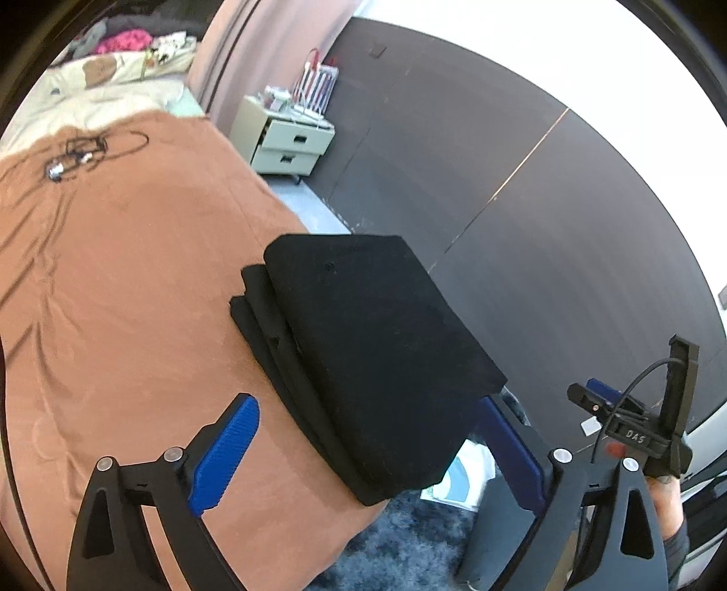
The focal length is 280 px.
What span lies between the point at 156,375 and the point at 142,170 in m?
0.432

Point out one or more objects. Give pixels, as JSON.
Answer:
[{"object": "bed", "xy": [113, 282]}, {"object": "cable", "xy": [87, 150]}]

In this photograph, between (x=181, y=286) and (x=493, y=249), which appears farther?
(x=493, y=249)

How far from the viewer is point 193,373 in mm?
278

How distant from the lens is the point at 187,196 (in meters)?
0.405

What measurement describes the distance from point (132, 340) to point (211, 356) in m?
0.105

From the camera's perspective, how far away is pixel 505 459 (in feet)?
0.280

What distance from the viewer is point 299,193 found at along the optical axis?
140.2cm

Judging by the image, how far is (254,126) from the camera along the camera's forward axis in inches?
41.88

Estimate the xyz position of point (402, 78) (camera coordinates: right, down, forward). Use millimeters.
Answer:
(195, -1110, 985)

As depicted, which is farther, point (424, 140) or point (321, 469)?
point (424, 140)

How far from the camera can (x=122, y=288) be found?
0.916ft

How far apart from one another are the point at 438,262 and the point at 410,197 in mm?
323

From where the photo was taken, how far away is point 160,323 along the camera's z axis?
28.8cm

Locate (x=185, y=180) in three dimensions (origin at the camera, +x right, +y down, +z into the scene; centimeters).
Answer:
(-33.3, -25.1, 41.7)

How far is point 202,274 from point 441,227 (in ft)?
3.391

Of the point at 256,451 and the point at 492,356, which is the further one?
the point at 492,356

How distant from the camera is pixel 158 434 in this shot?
21.2 cm
